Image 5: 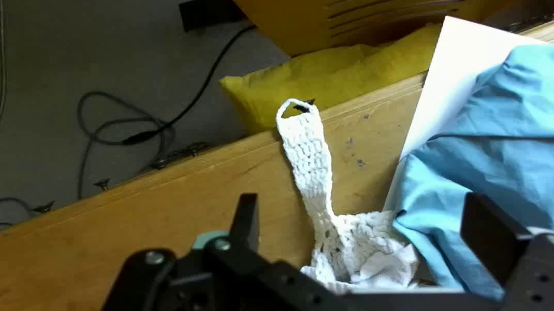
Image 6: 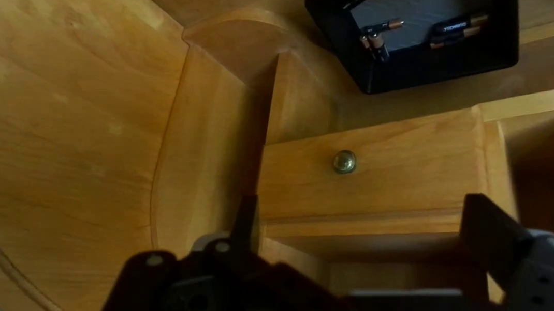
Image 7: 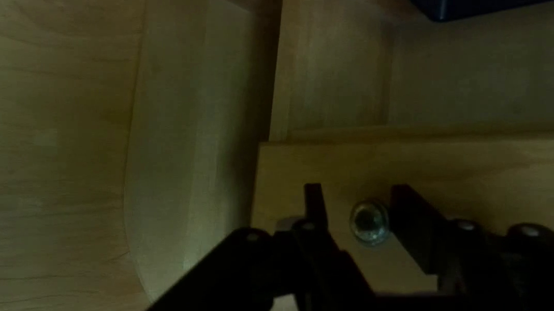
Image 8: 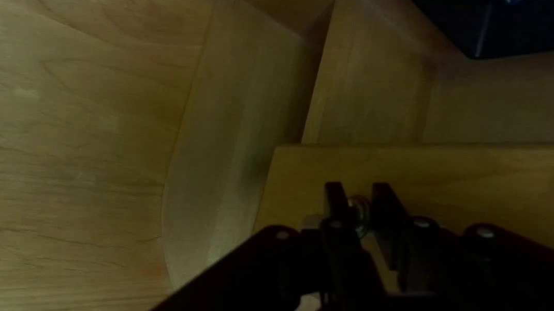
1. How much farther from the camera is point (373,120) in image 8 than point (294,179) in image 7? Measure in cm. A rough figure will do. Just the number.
10
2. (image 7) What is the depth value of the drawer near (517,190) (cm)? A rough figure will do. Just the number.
14
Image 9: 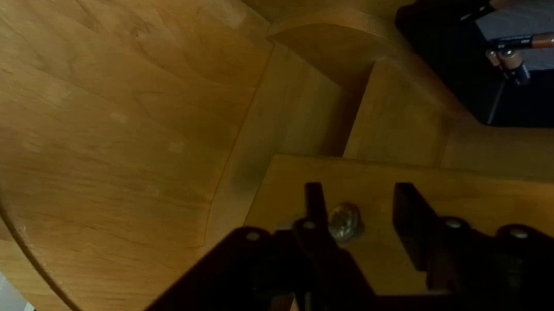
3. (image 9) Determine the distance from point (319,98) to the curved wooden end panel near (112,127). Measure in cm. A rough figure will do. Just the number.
23
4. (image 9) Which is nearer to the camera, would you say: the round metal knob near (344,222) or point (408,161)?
round metal knob near (344,222)
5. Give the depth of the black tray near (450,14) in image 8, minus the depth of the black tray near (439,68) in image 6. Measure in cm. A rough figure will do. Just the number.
-17
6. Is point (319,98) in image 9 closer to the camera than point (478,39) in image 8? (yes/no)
No
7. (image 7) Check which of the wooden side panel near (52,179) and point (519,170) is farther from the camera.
wooden side panel near (52,179)
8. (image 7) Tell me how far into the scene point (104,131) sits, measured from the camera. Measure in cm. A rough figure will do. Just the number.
29
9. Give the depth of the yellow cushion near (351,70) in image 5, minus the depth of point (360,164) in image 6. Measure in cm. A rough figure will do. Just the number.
32
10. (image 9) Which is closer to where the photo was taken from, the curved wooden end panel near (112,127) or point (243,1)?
curved wooden end panel near (112,127)
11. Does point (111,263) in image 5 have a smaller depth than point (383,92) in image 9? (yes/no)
No
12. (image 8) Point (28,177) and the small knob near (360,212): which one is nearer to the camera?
small knob near (360,212)
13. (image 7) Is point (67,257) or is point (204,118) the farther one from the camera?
point (204,118)
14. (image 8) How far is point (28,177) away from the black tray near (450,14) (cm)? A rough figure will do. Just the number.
32
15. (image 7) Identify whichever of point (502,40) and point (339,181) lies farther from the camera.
point (502,40)
